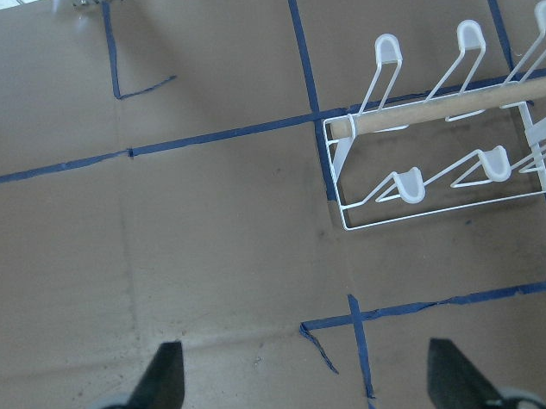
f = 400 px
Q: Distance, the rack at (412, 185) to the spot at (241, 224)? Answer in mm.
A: Estimated: 224 mm.
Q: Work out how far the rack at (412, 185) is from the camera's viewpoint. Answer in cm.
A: 30.3 cm, roughly.
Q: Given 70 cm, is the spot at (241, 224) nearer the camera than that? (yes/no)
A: Yes.
